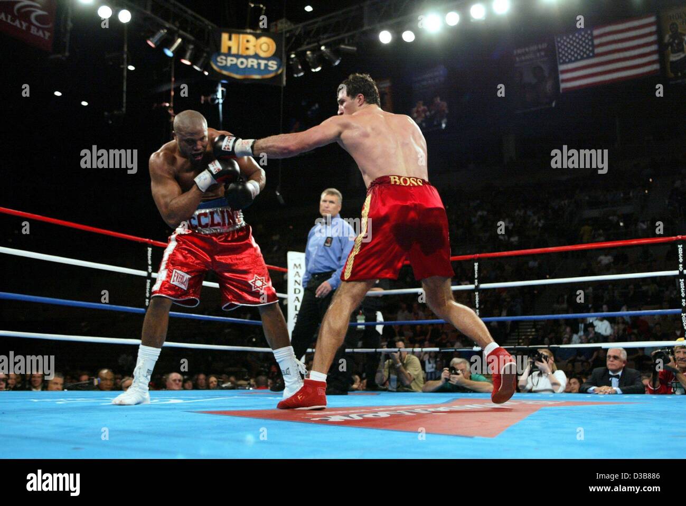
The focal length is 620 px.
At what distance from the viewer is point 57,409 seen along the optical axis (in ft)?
7.50

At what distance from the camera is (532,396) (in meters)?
3.69

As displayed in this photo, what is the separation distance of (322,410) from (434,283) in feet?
2.35

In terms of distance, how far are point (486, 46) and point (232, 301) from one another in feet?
39.5

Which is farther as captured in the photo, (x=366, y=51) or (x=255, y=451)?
(x=366, y=51)

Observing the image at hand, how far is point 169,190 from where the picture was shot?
2750mm

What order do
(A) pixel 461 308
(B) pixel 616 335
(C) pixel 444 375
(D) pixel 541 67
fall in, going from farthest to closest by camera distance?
(D) pixel 541 67, (B) pixel 616 335, (C) pixel 444 375, (A) pixel 461 308

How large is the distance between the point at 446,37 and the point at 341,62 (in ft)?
8.13

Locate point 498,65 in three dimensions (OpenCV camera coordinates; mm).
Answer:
(3293, -3970, 13118)

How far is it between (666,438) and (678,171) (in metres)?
12.6

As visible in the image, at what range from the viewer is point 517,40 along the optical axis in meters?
12.2

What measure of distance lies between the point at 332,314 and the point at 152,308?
3.00 ft

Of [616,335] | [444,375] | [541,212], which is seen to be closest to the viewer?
[444,375]

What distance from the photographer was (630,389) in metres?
3.97

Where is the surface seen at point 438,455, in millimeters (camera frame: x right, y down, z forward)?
(177, 377, 1154)

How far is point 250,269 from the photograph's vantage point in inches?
113

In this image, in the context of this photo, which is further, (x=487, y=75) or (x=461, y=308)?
(x=487, y=75)

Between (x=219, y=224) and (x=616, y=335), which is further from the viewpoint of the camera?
(x=616, y=335)

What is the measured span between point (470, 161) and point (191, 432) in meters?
14.3

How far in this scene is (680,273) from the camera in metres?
3.81

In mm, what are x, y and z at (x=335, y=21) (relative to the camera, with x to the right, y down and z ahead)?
(-101, -3159, 8439)

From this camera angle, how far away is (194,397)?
3.38 m

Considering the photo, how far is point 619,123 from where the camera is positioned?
526 inches
